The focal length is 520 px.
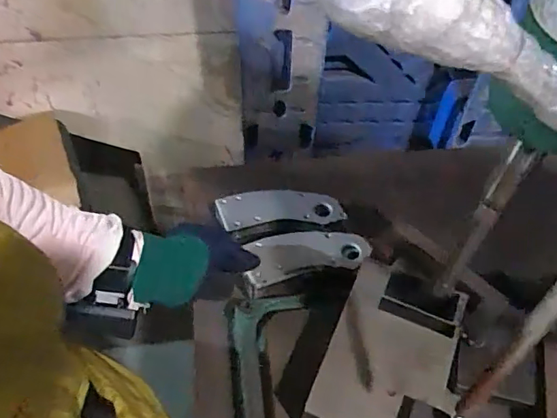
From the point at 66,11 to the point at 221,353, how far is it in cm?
69.0

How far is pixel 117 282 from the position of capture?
480 mm

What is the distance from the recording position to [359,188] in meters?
0.860

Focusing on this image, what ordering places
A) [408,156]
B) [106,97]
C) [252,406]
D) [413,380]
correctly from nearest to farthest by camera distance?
[413,380] → [252,406] → [408,156] → [106,97]

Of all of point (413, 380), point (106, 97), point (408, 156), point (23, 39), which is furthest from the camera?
point (106, 97)

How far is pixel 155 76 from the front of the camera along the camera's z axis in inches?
42.62

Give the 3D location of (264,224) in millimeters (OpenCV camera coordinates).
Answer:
(-20, 21, 720)

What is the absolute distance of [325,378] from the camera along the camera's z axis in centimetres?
49.6

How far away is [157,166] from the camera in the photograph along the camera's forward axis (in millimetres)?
1299

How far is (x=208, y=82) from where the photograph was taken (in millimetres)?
1106

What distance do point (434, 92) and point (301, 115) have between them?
1.020 feet

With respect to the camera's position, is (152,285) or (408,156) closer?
(152,285)

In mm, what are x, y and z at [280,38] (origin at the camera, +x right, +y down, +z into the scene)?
(3, -276, 832)

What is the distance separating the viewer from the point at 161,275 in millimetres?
520

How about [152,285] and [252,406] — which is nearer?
[152,285]

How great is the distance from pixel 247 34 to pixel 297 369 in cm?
53.2

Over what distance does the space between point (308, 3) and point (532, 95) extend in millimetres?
651

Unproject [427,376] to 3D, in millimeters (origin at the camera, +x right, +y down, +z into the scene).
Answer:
(144, 161, 497)

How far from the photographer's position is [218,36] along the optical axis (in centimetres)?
101.1

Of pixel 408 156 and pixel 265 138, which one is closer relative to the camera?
pixel 408 156

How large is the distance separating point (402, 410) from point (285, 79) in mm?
590

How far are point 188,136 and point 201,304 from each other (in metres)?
0.609

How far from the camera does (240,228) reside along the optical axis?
2.334 ft
